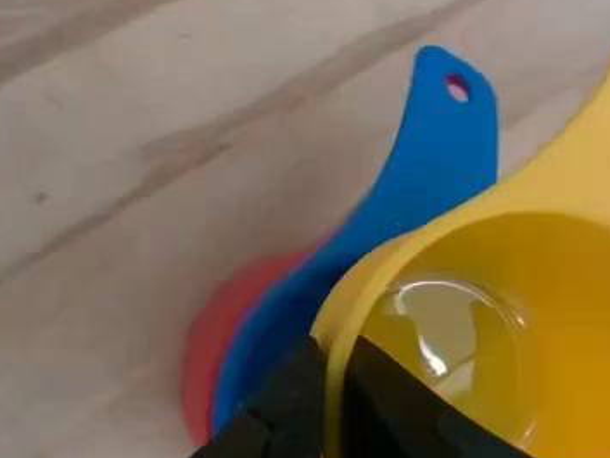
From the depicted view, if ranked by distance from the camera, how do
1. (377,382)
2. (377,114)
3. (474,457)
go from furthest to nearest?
(377,114), (377,382), (474,457)

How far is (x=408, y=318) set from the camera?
135mm

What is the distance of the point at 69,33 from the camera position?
0.168m

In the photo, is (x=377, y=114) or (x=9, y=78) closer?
(x=9, y=78)

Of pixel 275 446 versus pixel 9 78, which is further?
pixel 9 78

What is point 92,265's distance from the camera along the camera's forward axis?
16.6 centimetres

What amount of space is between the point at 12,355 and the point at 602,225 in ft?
0.507

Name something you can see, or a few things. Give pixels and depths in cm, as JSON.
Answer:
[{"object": "yellow round plastic measuring cup", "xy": [574, 337], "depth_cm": 13.6}]

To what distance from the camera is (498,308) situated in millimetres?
142

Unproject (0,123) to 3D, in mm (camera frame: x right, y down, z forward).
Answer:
(-88, -31, 158)

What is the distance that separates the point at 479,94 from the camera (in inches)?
6.02

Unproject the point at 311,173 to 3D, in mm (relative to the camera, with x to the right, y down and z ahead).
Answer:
(2, -19, 199)

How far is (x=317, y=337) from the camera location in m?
0.105

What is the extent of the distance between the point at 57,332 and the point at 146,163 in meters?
0.058

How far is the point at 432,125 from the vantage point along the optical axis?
145 millimetres

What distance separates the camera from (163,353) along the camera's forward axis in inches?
6.82

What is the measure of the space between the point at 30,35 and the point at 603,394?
7.11 inches

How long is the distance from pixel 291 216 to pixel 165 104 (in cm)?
5.5
